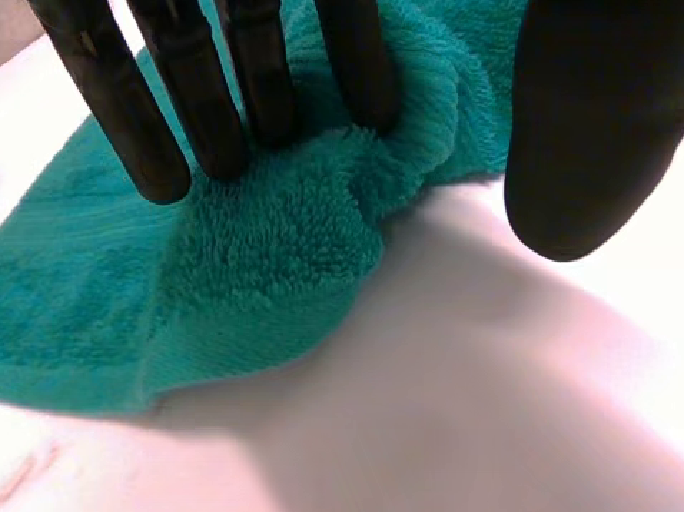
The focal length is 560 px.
nearest pick (the bunched towel at <262, 252>, the spot at <0, 431>)	The bunched towel at <262, 252>
the spot at <492, 292> camera range	14.2 cm
distant one of the spot at <392, 459>, the spot at <484, 253>	The spot at <484, 253>
camera proximity the spot at <102, 368> vs the spot at <455, 481>	The spot at <455, 481>
the spot at <314, 258> depth	13.4 cm
